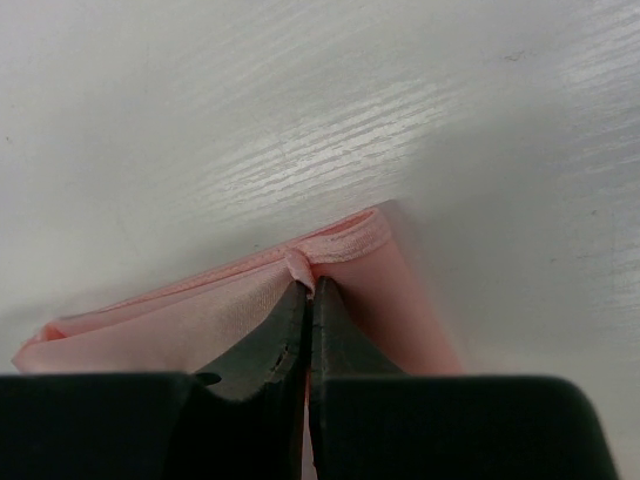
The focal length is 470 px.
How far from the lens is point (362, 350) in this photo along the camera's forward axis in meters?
0.090

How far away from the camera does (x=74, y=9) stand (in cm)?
15.4

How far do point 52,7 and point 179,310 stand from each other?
11.4 cm

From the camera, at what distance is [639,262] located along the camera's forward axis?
0.391 ft

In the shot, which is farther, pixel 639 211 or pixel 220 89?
pixel 220 89

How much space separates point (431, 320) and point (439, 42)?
8.1 cm

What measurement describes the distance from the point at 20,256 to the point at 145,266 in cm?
6.6

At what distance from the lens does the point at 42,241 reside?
0.633 feet

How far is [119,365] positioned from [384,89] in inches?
6.16

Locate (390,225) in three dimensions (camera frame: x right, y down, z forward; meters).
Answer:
(0.021, -0.004, 0.140)

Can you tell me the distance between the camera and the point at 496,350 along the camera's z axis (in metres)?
0.140

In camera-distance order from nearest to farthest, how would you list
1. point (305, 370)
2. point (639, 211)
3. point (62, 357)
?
point (305, 370) < point (639, 211) < point (62, 357)

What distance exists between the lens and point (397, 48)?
124 mm

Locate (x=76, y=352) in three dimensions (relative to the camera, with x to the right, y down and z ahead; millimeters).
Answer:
(-106, 49, 203)

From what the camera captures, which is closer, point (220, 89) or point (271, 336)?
point (271, 336)

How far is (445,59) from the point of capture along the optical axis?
0.120 metres

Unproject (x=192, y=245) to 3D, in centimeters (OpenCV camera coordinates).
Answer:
(-4.6, 0.2, 16.7)

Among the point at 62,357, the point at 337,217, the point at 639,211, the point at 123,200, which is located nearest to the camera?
the point at 639,211

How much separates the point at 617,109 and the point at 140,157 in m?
0.146

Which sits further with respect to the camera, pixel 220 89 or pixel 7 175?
pixel 7 175

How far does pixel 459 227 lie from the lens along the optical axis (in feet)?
0.435

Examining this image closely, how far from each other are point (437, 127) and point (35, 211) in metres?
0.162

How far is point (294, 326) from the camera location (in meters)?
0.104
